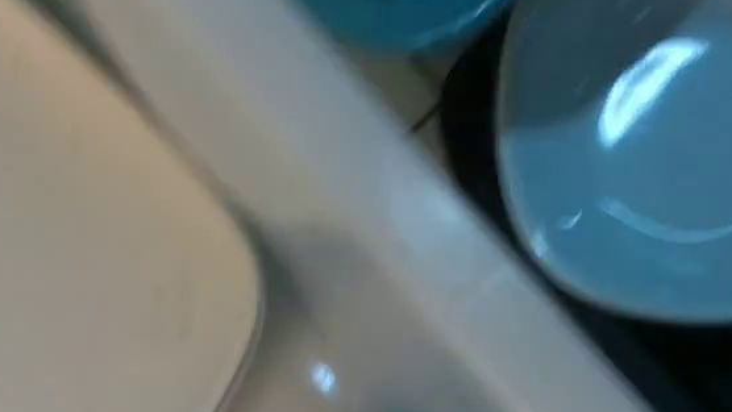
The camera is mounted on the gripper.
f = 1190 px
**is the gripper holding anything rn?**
can't tell, no gripper fingers clearly visible

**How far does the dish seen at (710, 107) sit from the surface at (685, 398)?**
9.9 cm

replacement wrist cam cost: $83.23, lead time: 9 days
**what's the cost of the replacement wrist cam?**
The replacement wrist cam costs $83.23.

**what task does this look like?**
maybe handling dishes, not clear from this frame

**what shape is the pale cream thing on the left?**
It's flat with a rounded corner, though only part of it is in view.

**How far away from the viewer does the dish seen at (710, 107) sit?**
37.6 cm

